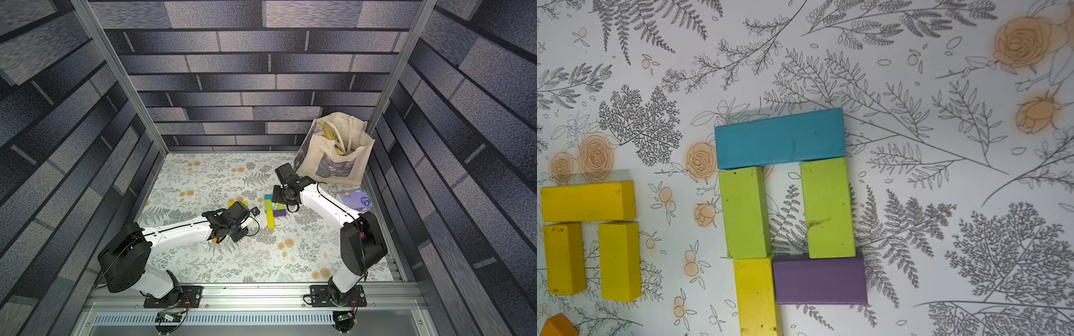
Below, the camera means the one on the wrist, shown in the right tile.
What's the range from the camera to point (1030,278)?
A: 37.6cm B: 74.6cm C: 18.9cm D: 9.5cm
C
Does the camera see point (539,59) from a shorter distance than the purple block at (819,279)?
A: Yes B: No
B
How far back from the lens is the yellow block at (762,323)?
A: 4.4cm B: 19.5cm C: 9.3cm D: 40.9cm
B
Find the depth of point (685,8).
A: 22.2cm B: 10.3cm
A
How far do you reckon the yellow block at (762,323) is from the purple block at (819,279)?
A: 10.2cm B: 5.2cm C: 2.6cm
B
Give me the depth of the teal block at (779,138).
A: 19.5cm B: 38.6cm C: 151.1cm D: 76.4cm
A
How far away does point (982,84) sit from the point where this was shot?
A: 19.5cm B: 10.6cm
A
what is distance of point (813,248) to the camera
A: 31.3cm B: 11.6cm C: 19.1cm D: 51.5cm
C
